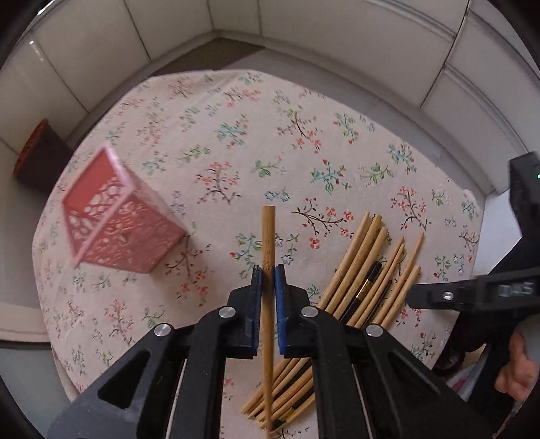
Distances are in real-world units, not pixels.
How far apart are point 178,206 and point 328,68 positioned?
827mm

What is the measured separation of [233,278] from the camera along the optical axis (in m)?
0.186

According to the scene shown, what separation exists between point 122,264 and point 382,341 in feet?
0.640

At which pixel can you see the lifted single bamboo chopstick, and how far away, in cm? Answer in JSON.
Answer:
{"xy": [268, 236], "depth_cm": 12.0}

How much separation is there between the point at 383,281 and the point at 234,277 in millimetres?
144

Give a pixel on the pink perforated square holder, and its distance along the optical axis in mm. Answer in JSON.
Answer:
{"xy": [115, 223], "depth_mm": 115}

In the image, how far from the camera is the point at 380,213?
0.199 meters

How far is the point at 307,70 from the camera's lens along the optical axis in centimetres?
69.1

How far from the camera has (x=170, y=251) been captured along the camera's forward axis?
0.653ft

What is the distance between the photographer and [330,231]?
0.196 metres

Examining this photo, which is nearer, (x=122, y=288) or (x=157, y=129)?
(x=122, y=288)

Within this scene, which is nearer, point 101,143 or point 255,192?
point 255,192

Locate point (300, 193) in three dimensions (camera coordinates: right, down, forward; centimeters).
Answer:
(3.2, -2.8, 21.0)

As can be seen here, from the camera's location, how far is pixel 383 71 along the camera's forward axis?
0.476 metres

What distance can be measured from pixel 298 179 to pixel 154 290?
19.2 cm

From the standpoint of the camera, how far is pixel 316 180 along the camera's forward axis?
214 mm

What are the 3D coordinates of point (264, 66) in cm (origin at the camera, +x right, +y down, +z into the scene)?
(-2.2, -66.3, 71.3)

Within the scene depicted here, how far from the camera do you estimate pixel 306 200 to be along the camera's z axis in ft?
0.681

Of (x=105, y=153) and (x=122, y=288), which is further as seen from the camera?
(x=122, y=288)
